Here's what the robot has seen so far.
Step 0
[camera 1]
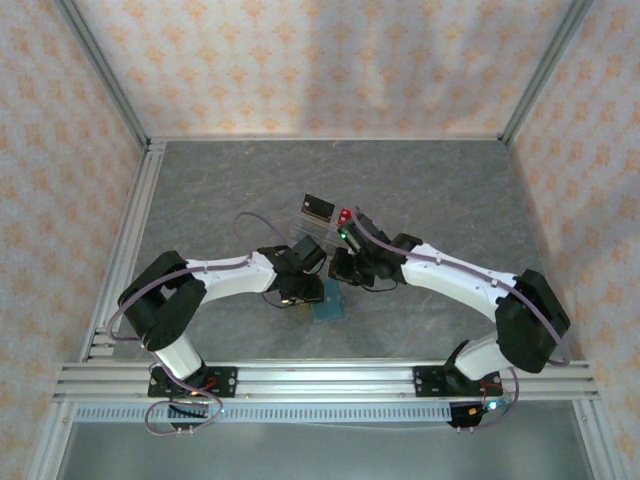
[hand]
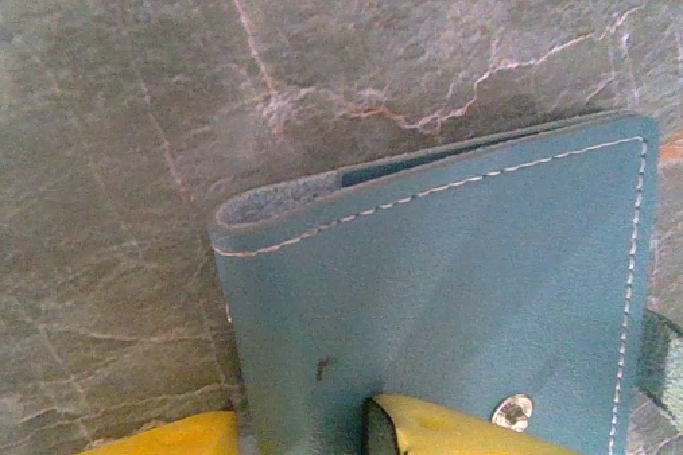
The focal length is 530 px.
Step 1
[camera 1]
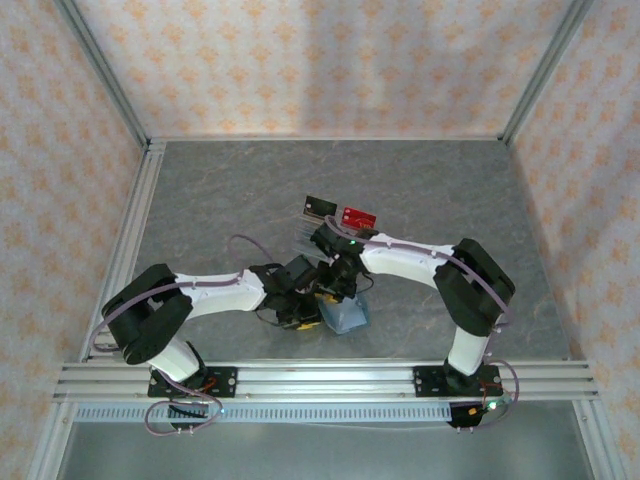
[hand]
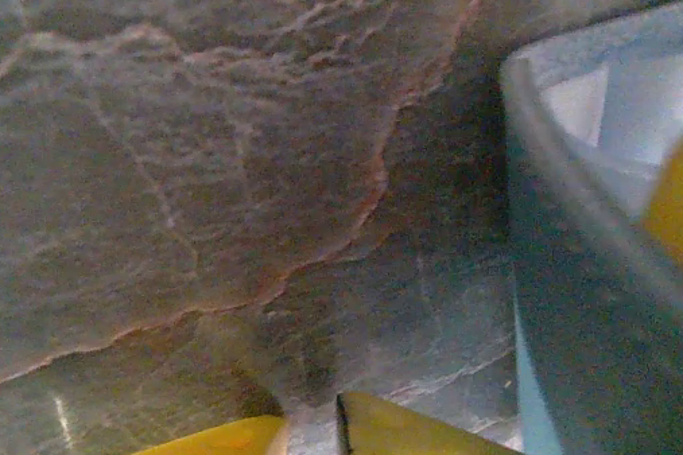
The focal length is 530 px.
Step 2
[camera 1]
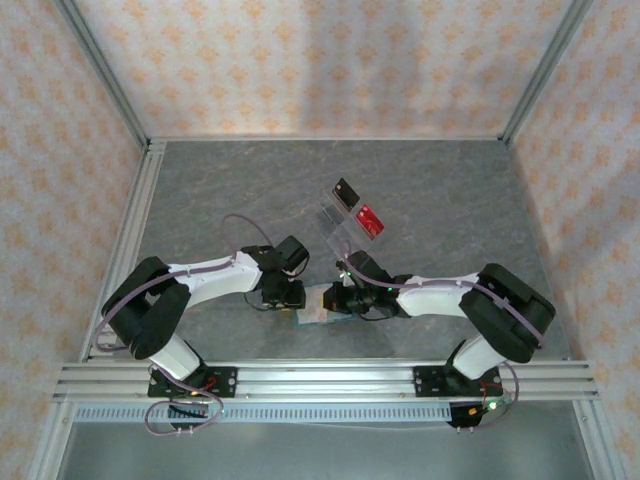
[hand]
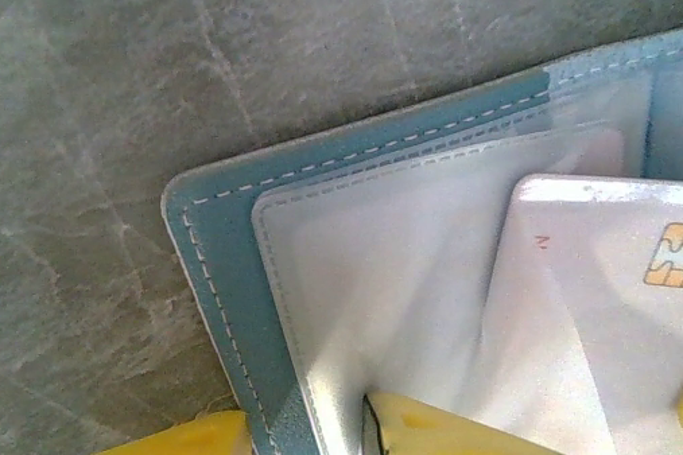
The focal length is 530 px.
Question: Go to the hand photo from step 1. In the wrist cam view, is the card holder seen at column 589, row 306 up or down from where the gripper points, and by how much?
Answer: Up by 3.4 cm.

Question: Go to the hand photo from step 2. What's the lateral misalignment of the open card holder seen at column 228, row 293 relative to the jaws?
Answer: Left by 1.2 cm.

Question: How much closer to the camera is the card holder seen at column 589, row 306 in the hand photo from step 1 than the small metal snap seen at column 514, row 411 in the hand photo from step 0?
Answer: 3.1 cm.

